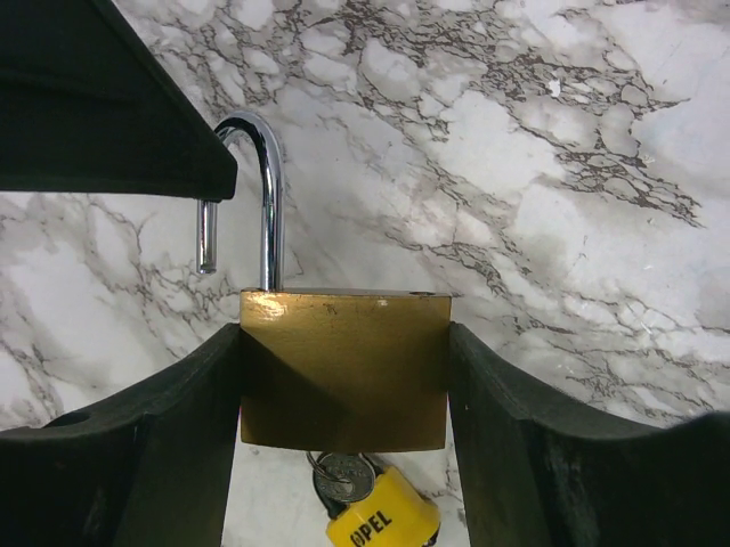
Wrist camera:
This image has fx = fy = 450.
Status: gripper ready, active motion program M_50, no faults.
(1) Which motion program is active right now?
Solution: The active motion program is M_50.
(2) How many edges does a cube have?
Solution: A cube has twelve edges.
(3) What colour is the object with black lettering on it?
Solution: Yellow.
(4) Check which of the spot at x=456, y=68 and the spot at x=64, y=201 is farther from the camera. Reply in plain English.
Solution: For the spot at x=456, y=68 versus the spot at x=64, y=201, the deeper object is the spot at x=64, y=201.
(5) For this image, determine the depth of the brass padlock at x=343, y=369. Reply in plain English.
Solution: Along the camera's viewing axis, the brass padlock at x=343, y=369 is 13.6 centimetres out.
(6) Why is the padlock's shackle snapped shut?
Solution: It isn't shut; the shackle is open, with one end out of the body.
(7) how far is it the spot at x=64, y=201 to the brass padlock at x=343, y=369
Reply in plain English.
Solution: In the real scene, the spot at x=64, y=201 and the brass padlock at x=343, y=369 are separated by 25.4 centimetres, point to point.
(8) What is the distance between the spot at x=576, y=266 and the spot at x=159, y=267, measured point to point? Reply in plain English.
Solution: Measured in 3D, the distance from the spot at x=576, y=266 to the spot at x=159, y=267 is 23.3 centimetres.
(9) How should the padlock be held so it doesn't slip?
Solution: Grip the body firmly by its sides.
